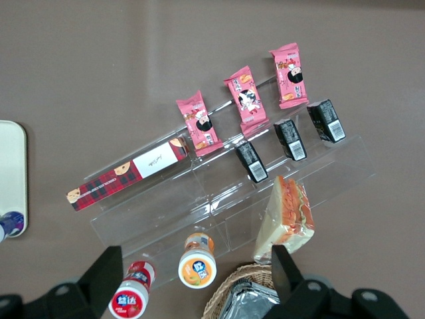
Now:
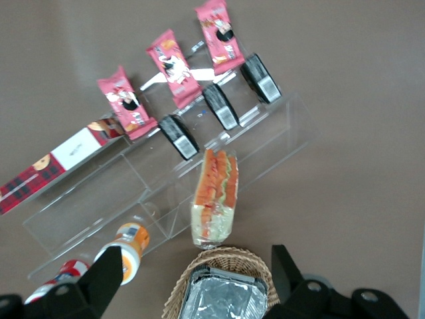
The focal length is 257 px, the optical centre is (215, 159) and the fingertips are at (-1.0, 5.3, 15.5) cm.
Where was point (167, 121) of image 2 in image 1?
[246, 146]
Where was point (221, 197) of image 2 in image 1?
[303, 220]
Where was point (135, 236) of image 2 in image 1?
[208, 245]
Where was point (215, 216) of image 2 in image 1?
[295, 237]
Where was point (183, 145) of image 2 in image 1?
[256, 169]
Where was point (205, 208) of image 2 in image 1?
[290, 228]
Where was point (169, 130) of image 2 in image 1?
[246, 155]
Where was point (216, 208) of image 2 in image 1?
[301, 229]
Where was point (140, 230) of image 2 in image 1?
[209, 241]
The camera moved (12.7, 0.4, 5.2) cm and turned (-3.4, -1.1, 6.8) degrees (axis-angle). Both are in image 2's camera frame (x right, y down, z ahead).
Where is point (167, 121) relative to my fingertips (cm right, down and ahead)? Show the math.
Same point in image 1: (246, 146)
Lens distortion: small
Corrected for the turn = (246, 146) rotated by (3.4, 1.1, -6.8) degrees = (249, 127)
Parallax in x = 249 - 167 = 82 px
Pixels from centre = 249 - 215 = 34 px
Depth = (focal length * move right - pixels from centre * move ahead) / parallax = (257 * 12.7 - 34 * 5.2) / 82 = (3263.9 - 176.8) / 82 = 3087.1 / 82 = 37.6 cm
Right of the camera = (x - centre x) * depth / focal length = (167 - 215) * 37.6 / 257 = -7.0 cm
Down from the camera = (y - centre y) * depth / focal length = (121 - 159) * 37.6 / 257 = -5.6 cm
From the fingertips = (right, down, depth) - fingertips = (-7.0, -5.6, 37.6) - (-1.0, 5.3, 15.5) = (-6.0, -10.9, 22.1) cm
Is that point where the fingertips would close? no
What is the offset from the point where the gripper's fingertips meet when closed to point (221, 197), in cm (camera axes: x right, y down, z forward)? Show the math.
Same point in image 1: (303, 220)
Lens distortion: small
Corrected for the turn = (303, 220) rotated by (3.4, 1.1, -6.8) degrees = (313, 193)
Parallax in x = 313 - 221 = 92 px
Pixels from centre = 313 - 215 = 98 px
Depth = (focal length * move right - pixels from centre * move ahead) / parallax = (257 * 12.7 - 98 * 5.2) / 92 = (3263.9 - 509.6) / 92 = 2754.3 / 92 = 29.9 cm
Right of the camera = (x - centre x) * depth / focal length = (221 - 215) * 29.9 / 257 = 0.7 cm
Down from the camera = (y - centre y) * depth / focal length = (197 - 159) * 29.9 / 257 = 4.4 cm
From the fingertips = (right, down, depth) - fingertips = (0.7, 4.4, 29.9) - (-1.0, 5.3, 15.5) = (1.7, -0.9, 14.4) cm
Is that point where the fingertips would close? no
